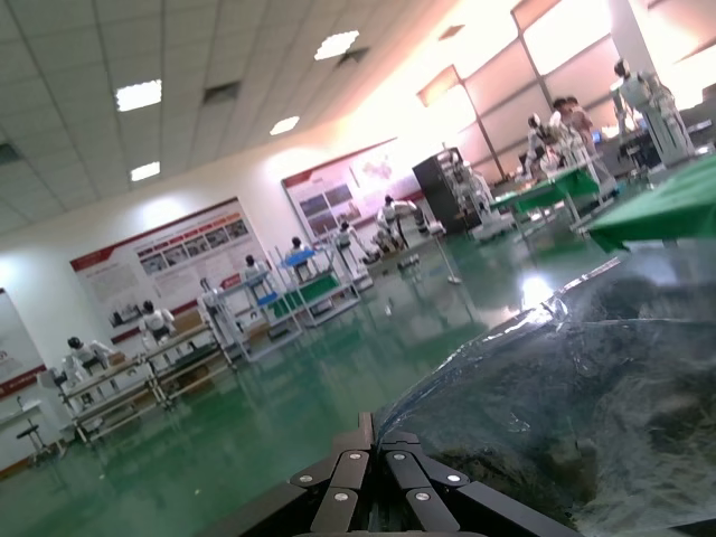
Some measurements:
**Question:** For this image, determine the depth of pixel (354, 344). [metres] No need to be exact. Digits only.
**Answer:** 4.7

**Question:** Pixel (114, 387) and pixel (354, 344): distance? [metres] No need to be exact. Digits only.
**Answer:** 3.4

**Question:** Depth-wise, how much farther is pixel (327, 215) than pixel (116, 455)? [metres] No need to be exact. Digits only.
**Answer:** 3.3

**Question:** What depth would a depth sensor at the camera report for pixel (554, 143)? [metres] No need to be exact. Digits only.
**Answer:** 5.7

